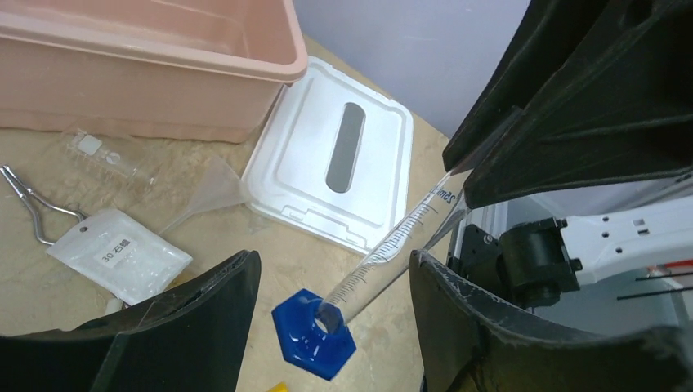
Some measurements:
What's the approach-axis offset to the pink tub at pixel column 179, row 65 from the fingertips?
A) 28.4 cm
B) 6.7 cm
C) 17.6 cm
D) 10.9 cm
C
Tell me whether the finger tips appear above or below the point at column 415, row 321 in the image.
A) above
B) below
A
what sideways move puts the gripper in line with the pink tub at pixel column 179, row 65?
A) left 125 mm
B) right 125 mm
A
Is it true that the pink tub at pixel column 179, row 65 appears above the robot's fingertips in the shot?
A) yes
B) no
A
